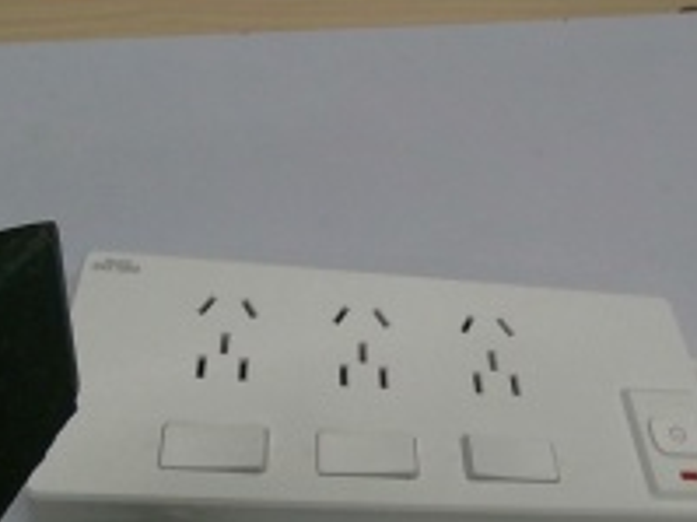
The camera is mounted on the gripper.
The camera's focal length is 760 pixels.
Operator: distance camera the power strip at <383, 401>
(A) 65 millimeters
(B) 124 millimeters
(C) 237 millimeters
(D) 34 millimeters
Robot: (C) 237 millimeters
Operator: distance camera the spot at pixel <397, 246>
(A) 464 millimeters
(B) 311 millimeters
Robot: (B) 311 millimeters
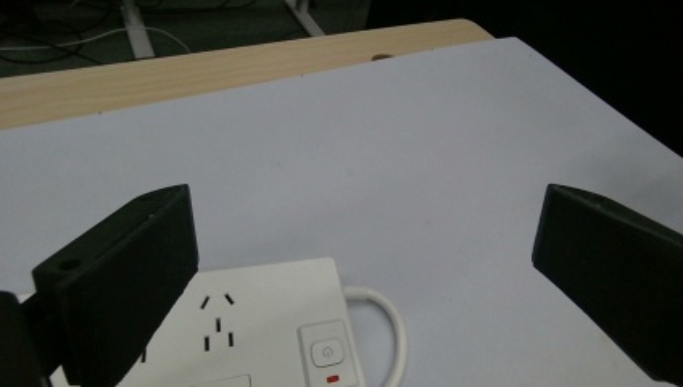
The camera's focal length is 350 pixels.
Operator: distance camera the spot at pixel <82, 181>
(A) 260 millimeters
(B) 609 millimeters
(C) 932 millimeters
(D) 398 millimeters
Robot: (A) 260 millimeters
Operator: distance camera the strip at <266, 321>
(A) 24 millimeters
(B) 49 millimeters
(C) 99 millimeters
(D) 202 millimeters
Robot: (D) 202 millimeters
